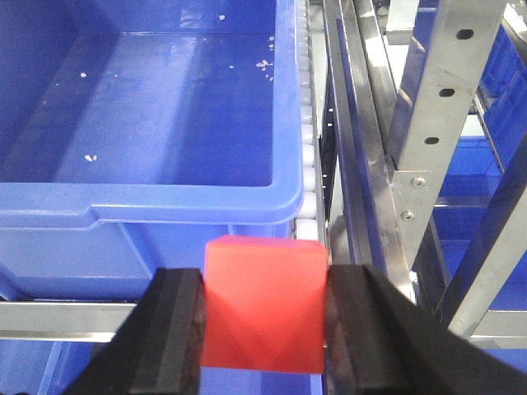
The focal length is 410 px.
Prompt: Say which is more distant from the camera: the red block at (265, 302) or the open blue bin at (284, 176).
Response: open blue bin

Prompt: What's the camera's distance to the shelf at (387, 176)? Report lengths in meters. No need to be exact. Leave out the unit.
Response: 0.42

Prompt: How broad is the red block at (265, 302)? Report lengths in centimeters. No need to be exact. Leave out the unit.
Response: 3

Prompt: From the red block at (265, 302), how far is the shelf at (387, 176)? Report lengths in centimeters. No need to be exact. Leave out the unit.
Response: 34

